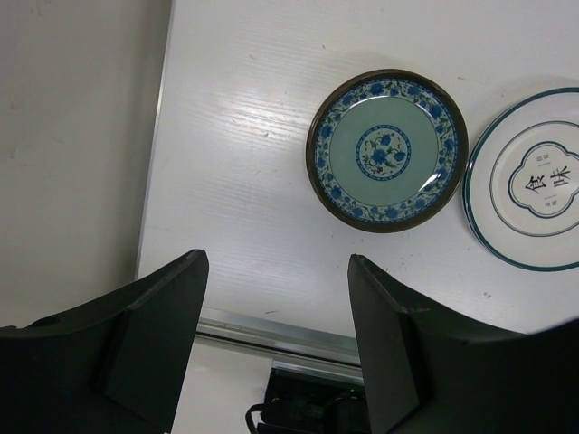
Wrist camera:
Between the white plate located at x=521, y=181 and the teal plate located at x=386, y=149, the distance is 6 inches.
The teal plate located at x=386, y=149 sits 13 inches from the camera.
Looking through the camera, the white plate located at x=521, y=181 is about 14 inches away.
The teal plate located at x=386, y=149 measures 6 inches across.
